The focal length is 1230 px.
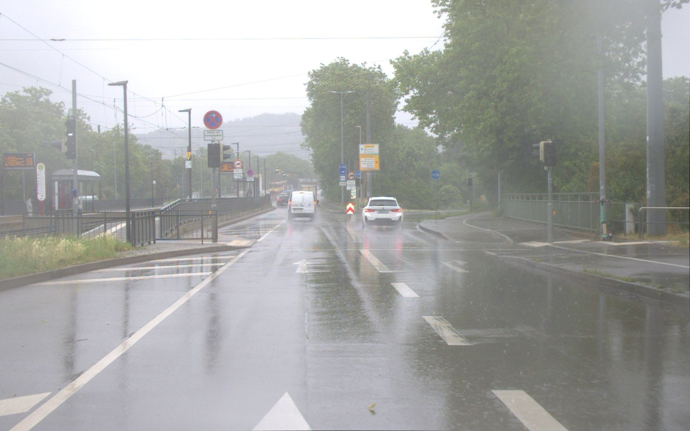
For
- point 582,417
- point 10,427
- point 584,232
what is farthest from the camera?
point 584,232

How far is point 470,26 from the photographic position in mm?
69049

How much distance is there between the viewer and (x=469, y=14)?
2549 inches

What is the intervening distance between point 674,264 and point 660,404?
1491 cm

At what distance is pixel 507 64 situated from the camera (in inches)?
2608

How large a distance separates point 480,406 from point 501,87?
56.3 m

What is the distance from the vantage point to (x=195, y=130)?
37.8m

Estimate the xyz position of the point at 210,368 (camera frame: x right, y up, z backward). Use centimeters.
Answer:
(-407, -480, -3780)

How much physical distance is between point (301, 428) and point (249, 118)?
30.1 meters

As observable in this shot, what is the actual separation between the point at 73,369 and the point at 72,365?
0.22 meters

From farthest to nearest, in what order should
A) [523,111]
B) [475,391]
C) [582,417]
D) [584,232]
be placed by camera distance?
[523,111]
[584,232]
[475,391]
[582,417]

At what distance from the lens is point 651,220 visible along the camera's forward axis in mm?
35932

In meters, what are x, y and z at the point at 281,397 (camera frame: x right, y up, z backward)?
(-0.47, -1.43, -9.50)

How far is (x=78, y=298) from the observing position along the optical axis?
18.3 m

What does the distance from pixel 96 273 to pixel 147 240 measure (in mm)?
8607

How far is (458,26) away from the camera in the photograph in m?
68.7

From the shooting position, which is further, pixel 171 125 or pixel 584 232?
pixel 584 232

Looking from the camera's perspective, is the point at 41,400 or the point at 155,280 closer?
the point at 41,400

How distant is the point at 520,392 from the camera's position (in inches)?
388

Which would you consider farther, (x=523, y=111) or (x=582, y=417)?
(x=523, y=111)

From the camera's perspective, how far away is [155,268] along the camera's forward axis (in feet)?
83.6

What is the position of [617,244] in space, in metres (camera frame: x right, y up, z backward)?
(7.26, -0.87, -32.48)

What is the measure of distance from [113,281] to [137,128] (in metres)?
13.7
